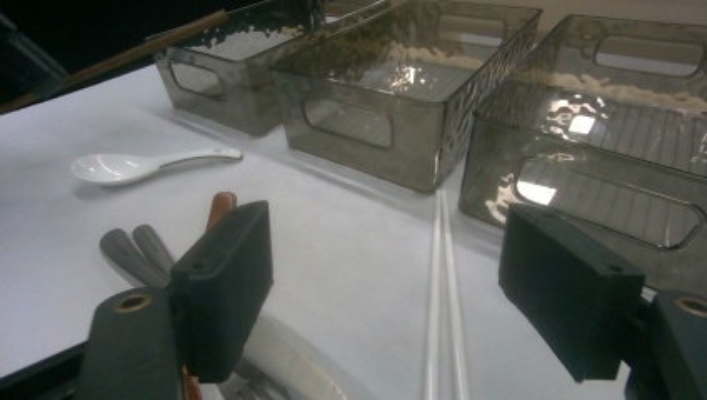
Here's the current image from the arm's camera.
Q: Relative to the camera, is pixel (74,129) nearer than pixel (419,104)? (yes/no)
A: no
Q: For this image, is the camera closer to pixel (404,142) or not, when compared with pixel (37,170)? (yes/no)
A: yes
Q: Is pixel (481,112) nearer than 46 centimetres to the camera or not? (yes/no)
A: yes
